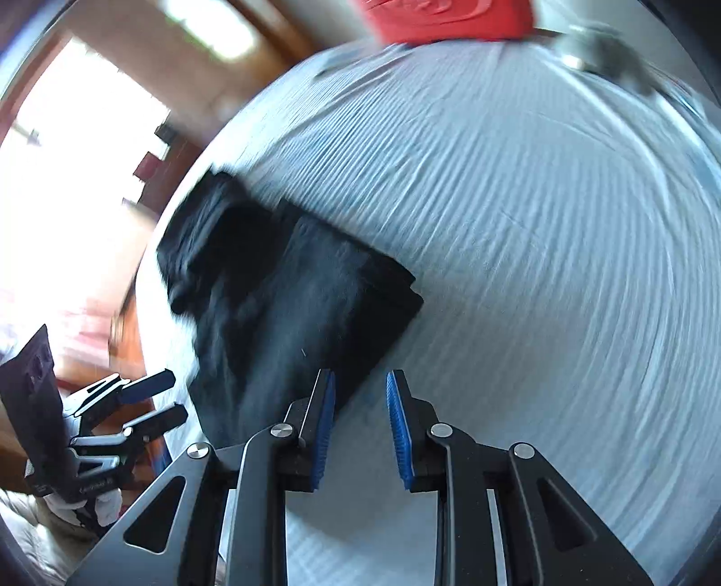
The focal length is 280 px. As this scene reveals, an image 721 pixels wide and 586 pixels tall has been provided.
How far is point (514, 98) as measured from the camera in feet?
0.631

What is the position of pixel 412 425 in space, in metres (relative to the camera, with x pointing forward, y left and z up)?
(0.082, -0.018, -0.038)

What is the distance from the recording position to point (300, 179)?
11.59 inches

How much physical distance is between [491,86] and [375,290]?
280 mm

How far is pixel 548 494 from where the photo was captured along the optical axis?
4.7cm

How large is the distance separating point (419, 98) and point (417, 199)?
16.7cm

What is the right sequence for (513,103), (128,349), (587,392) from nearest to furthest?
(587,392) → (513,103) → (128,349)

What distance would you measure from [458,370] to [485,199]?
0.396ft

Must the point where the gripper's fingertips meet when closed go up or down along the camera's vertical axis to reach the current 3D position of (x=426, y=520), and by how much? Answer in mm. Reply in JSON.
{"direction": "down", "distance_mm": 91}

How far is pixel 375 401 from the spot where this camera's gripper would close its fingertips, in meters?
0.047

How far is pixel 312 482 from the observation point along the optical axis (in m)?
0.064

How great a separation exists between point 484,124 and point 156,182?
1.904 m

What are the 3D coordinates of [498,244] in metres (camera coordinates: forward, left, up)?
(0.160, -0.092, 0.040)

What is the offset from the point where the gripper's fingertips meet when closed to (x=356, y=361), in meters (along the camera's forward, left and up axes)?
(0.037, 0.001, 0.002)

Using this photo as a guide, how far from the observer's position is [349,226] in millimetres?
226

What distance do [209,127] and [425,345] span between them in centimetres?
177.5

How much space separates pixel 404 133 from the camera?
23.7 cm

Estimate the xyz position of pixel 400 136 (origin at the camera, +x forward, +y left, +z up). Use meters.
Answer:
(0.238, -0.043, 0.168)

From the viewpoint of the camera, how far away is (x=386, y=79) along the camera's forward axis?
0.304 meters

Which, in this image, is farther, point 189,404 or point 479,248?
point 189,404

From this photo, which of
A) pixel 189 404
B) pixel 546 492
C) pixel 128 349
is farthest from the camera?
pixel 128 349

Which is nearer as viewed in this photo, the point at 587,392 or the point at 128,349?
the point at 587,392

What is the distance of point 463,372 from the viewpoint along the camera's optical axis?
14.8 centimetres

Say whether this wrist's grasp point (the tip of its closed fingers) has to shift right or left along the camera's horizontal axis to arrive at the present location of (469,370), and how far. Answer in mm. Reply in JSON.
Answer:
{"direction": "right", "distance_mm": 63}

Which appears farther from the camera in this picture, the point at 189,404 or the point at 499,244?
the point at 189,404

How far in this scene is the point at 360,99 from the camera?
1.009 ft

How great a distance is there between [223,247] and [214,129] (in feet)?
5.094
